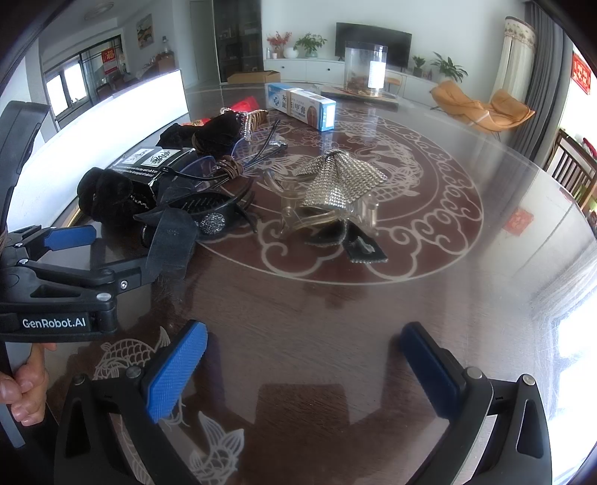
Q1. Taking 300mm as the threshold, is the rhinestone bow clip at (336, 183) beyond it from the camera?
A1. No.

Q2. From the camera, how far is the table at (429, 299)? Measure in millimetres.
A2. The depth is 125mm.

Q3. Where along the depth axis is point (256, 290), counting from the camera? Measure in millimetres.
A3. Roughly 130mm from the viewpoint.

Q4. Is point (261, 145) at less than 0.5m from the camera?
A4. Yes.

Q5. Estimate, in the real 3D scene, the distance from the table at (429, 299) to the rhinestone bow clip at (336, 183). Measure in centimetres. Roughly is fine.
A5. The distance is about 9cm.

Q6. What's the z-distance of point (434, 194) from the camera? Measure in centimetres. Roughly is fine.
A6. That's 19cm.

